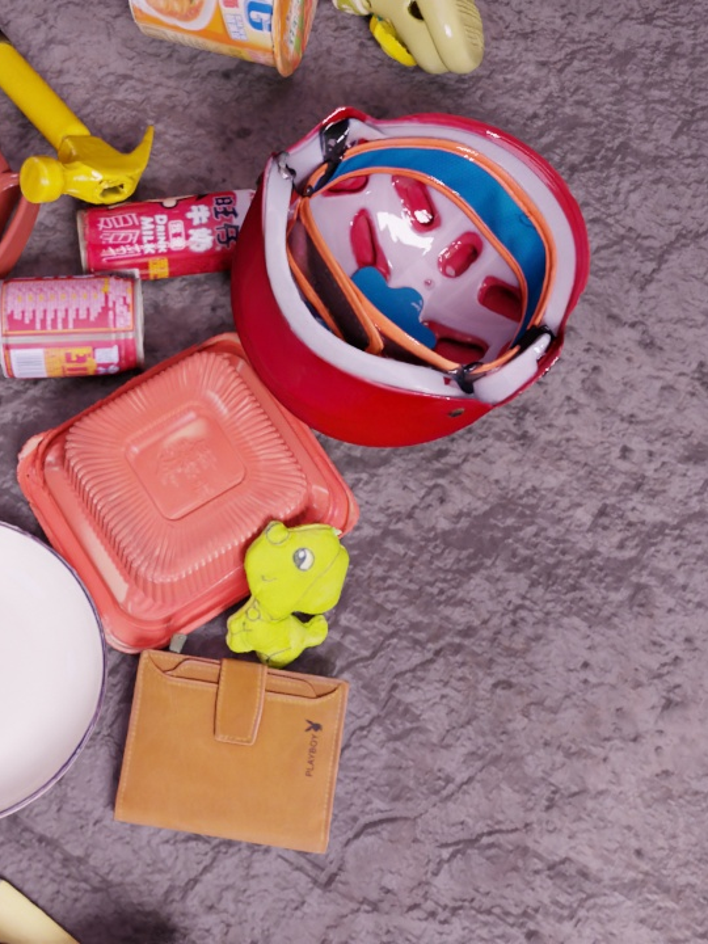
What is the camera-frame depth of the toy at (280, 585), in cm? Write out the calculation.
Edges: (314, 523), (276, 668)
Real span parallel to the image plane: about 9.2 cm
Span in the image = sqrt((314 - 276)^2 + (668 - 523)^2) = 150 px
Focal length: about 1200 px
Distance from the camera = focal length * real span / span in the image = 1200 * 9.2 / 150 = 73.6 cm
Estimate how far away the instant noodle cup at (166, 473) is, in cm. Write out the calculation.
Edges: (66, 561), (301, 421)
Real span parallel to the image plane: about 17.3 cm
Span in the image = sqrt((301 - 66)^2 + (561 - 421)^2) = 274 px
Distance from the camera = focal length * real span / span in the image = 1200 * 17.3 / 274 = 75.8 cm
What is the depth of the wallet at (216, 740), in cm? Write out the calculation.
Edges: (127, 732), (338, 766)
Real span parallel to the image plane: about 13.1 cm
Span in the image = sqrt((338 - 127)^2 + (766 - 732)^2) = 214 px
Distance from the camera = focal length * real span / span in the image = 1200 * 13.1 / 214 = 73.5 cm
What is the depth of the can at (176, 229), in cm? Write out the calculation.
Edges: (75, 225), (249, 204)
Real span parallel to the image plane: about 12.0 cm
Span in the image = sqrt((249 - 75)^2 + (225 - 204)^2) = 175 px
Distance from the camera = focal length * real span / span in the image = 1200 * 12.0 / 175 = 82.3 cm
